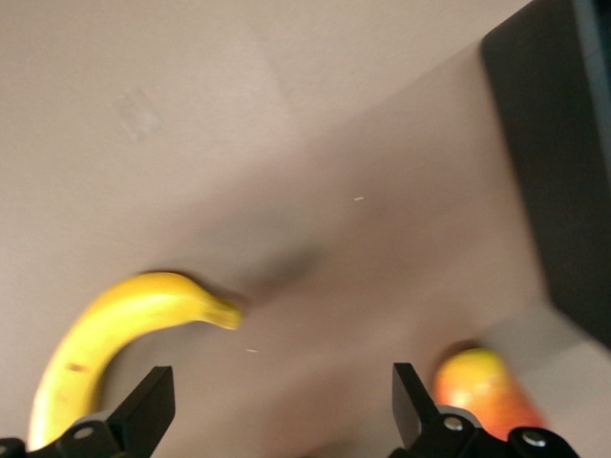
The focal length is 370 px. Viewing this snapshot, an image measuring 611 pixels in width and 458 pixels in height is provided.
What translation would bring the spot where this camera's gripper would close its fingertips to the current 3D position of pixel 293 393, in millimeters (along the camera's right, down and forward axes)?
(-2, 69, 138)

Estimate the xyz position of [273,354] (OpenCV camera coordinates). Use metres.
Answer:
(-0.028, 0.096, 0.292)

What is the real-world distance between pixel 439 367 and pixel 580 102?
22.0cm

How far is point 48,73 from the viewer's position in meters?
0.231

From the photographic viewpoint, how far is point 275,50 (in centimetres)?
23.7

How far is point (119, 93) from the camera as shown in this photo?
0.777 ft

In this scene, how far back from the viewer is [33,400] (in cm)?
28.9

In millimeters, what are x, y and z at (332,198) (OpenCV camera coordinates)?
(17, -24, 264)

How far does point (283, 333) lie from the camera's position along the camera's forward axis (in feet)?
0.944

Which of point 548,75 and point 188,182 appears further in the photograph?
point 188,182

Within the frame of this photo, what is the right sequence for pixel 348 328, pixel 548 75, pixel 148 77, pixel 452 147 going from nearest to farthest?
1. pixel 548 75
2. pixel 148 77
3. pixel 452 147
4. pixel 348 328

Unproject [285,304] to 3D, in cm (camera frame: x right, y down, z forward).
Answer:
(-1.7, 5.5, 28.2)

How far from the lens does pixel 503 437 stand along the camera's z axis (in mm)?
266

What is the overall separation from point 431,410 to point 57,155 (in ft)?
0.869

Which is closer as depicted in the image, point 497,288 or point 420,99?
point 420,99

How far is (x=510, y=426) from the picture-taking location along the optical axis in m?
0.268

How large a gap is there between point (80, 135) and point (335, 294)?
20.8 cm

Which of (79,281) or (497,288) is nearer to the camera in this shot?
(79,281)

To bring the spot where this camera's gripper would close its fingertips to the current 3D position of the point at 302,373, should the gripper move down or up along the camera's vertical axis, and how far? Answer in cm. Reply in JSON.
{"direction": "down", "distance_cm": 5.1}

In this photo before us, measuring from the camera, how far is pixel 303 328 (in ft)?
0.944

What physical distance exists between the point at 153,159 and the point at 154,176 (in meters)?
0.012

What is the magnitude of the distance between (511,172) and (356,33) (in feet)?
0.478

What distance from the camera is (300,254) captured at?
0.272m

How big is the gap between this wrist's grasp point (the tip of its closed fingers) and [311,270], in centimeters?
11.8

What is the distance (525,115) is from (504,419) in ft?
0.694

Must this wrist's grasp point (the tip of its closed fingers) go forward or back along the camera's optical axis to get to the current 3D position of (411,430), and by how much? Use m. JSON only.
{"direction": "back", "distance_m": 0.043}

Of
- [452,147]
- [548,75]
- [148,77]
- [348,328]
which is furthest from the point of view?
[348,328]
